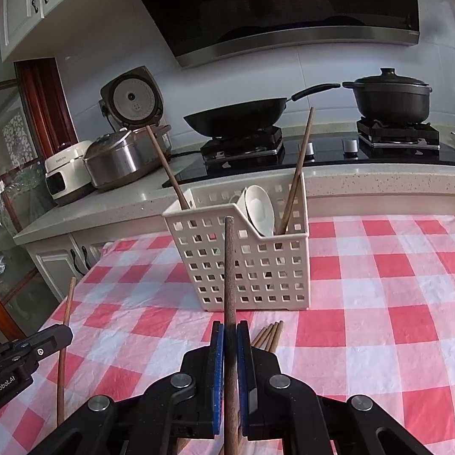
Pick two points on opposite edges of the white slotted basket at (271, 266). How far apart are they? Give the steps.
Real size ~ 16.0 cm
Edge pixels: (233, 180), (241, 309)
Size in the image = sqrt((241 - 233)**2 + (309 - 180)**2) = 129 px
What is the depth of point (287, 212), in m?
0.292
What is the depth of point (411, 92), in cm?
41.1
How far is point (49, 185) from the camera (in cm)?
86.9
